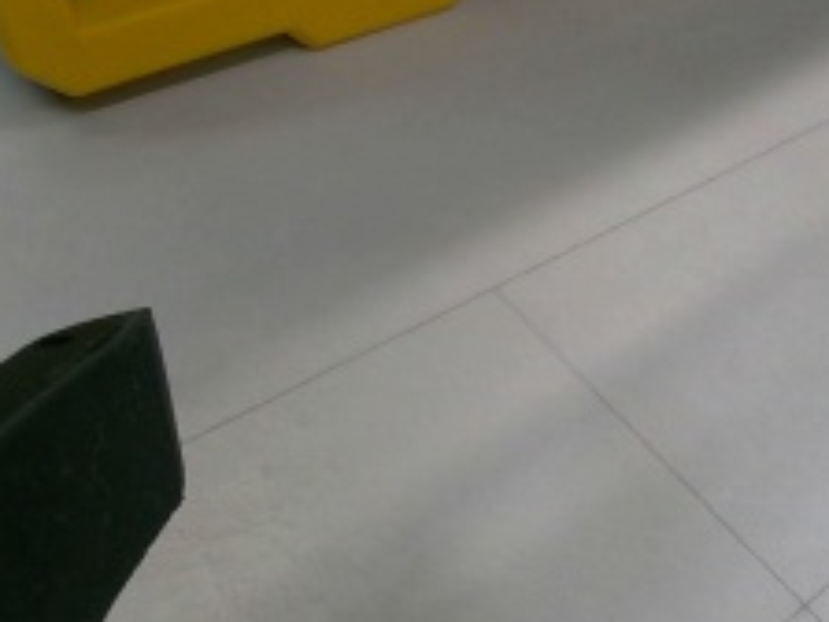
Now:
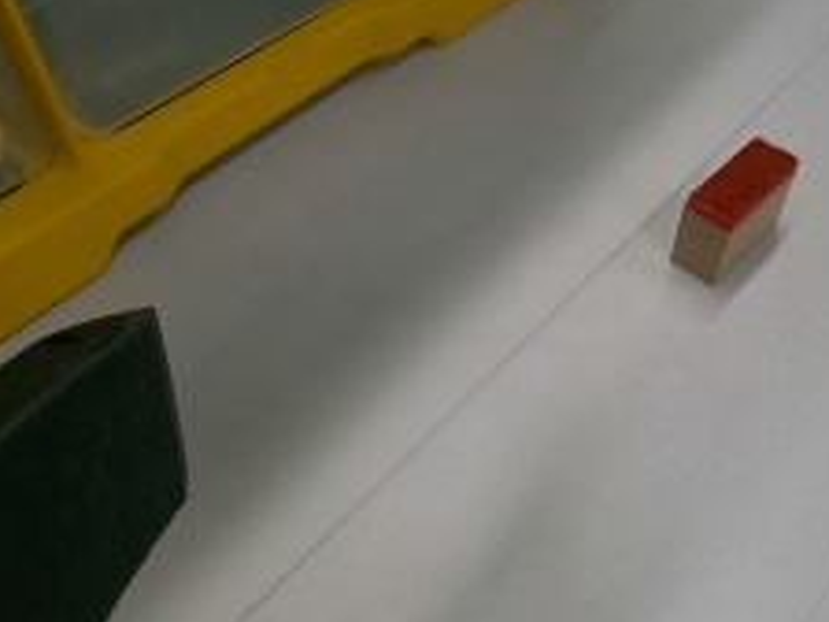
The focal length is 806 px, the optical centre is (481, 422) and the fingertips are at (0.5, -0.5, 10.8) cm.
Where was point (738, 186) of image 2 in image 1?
out of view
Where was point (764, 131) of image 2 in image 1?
out of view
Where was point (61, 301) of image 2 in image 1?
[414, 19]
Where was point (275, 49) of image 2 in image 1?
out of view
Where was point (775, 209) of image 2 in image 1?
out of view
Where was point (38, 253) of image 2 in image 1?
out of view
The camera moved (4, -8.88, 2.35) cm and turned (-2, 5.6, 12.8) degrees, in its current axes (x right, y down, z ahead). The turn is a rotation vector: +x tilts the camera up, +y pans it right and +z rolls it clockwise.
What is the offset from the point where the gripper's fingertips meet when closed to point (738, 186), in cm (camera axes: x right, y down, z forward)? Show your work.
In image 1: out of view, so can't triangulate
Estimated depth ≈ 21.4 cm
Right of the camera = (x − centre x) × depth / focal length = (738 − 481) × 21.4 / 806 = 6.8 cm
Down from the camera = (y − centre y) × depth / focal length = (186 − 422) × 21.4 / 806 = -6.3 cm
Offset = (right, down, depth) − fingertips = (6.8, -6.3, 21.4) − (0.5, -0.5, 10.8) = (6.3, -5.8, 10.6) cm
If I closed now, would that point be between the fingertips? no
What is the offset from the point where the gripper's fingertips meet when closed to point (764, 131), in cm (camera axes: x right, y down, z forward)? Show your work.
In image 1: out of view, so can't triangulate
Estimated depth ≈ 26.3 cm
Right of the camera = (x − centre x) × depth / focal length = (764 − 481) × 26.3 / 806 = 9.2 cm
Down from the camera = (y − centre y) × depth / focal length = (131 − 422) × 26.3 / 806 = -9.5 cm
Offset = (right, down, depth) − fingertips = (9.2, -9.5, 26.3) − (0.5, -0.5, 10.8) = (8.7, -9.0, 15.5) cm
If I closed now, would that point be between the fingertips? no
